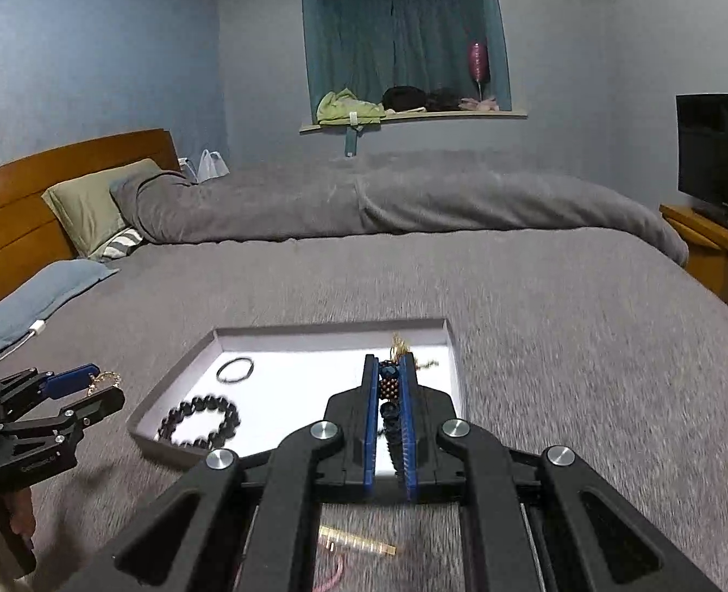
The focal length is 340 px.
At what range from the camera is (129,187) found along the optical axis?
1.104m

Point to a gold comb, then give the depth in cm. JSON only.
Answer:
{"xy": [357, 542], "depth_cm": 17.2}

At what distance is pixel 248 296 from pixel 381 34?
9.143 ft

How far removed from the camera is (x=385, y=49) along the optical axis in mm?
2281

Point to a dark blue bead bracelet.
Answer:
(389, 390)

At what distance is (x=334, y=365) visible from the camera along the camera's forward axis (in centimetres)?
35.6

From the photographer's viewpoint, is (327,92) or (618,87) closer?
(618,87)

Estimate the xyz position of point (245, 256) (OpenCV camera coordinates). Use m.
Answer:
(-0.291, -0.095, 0.783)

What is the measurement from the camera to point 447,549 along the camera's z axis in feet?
0.515

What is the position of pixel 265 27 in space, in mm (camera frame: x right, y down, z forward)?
(-806, -2039, 1879)

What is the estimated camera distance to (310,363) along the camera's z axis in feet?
1.198

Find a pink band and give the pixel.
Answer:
(330, 580)

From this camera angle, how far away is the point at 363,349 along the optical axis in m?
0.371

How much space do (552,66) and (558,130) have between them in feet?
1.568

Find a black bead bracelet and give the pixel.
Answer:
(199,419)

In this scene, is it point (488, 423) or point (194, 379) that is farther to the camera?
point (194, 379)

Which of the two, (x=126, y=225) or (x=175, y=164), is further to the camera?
(x=175, y=164)

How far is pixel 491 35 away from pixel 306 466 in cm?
263.7

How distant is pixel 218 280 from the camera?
0.670m

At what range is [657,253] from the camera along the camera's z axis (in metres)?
0.476

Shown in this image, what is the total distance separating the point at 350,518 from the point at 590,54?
9.050 feet
